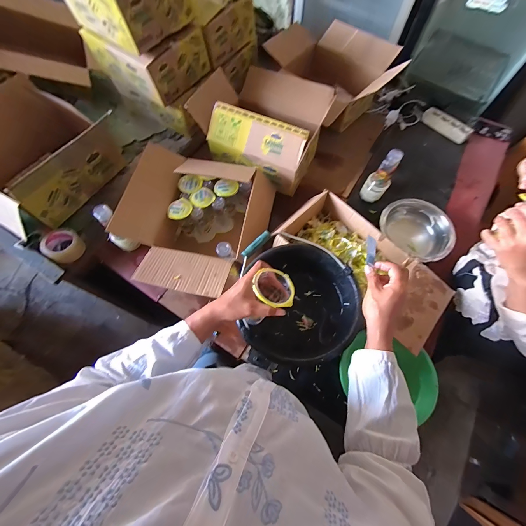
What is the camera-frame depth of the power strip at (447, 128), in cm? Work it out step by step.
Edges: (423, 112), (467, 138)
True size across the view ≈ 21.7 cm
Size in the image = √((467 − 423)² + (138 − 112)²) = 51 px
Focal length ≈ 250 px
Depth = focal length × true size ÷ size in the image = 250 × 21.7 ÷ 51 = 106.4 cm
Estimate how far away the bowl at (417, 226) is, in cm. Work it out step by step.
Edges: (380, 230), (455, 230)
True size across the view ≈ 24.8 cm
Size in the image = 455 − 380 = 75 px
Depth = focal length × true size ÷ size in the image = 250 × 24.8 ÷ 75 = 82.7 cm
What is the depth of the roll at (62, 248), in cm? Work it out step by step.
Edges: (39, 246), (85, 246)
True size across the view ≈ 14.3 cm
Size in the image = 85 − 39 = 46 px
Depth = focal length × true size ÷ size in the image = 250 × 14.3 ÷ 46 = 77.7 cm
